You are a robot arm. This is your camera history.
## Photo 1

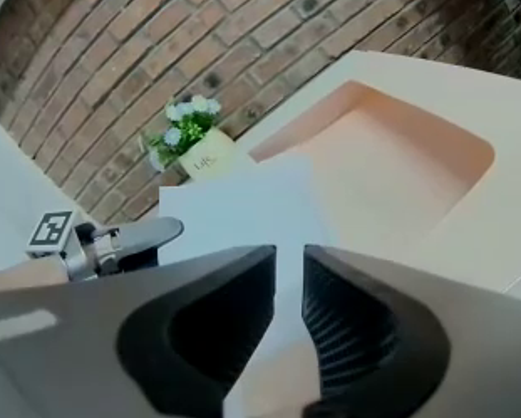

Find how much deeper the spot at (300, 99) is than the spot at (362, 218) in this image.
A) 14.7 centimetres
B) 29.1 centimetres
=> B
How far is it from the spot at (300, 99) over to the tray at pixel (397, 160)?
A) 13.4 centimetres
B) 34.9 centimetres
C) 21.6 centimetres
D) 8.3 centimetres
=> B
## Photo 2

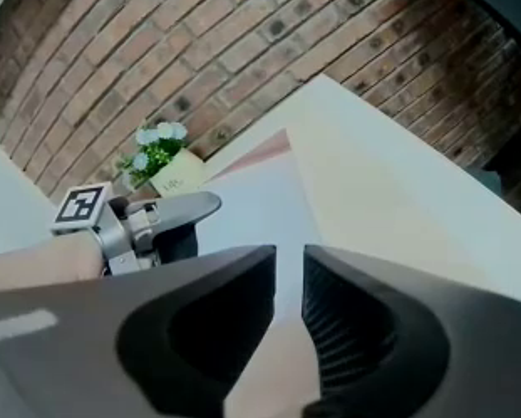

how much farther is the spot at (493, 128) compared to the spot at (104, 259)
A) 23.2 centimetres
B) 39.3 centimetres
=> B
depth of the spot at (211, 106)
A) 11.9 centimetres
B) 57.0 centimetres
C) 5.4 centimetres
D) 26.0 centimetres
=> B
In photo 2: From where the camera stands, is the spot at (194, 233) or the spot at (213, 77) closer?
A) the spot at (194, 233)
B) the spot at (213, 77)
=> A
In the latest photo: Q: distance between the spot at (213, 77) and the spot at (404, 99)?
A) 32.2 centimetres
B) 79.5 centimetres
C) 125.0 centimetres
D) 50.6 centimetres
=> D
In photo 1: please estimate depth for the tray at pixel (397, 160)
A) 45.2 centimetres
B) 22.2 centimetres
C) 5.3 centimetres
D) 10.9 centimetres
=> B
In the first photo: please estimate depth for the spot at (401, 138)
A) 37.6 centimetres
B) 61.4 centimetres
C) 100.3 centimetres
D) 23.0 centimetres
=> D
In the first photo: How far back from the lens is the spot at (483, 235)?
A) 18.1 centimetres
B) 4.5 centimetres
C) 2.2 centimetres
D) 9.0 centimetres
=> D
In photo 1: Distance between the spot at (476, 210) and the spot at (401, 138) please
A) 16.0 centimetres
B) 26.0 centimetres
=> A
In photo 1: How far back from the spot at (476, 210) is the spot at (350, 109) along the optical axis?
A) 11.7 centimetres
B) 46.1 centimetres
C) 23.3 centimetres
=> C
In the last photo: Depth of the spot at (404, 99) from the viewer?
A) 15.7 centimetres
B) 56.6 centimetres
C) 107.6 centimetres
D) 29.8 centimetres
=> B
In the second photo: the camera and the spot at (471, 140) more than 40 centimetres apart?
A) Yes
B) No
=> A
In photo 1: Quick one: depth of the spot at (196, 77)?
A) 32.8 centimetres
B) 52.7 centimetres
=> B
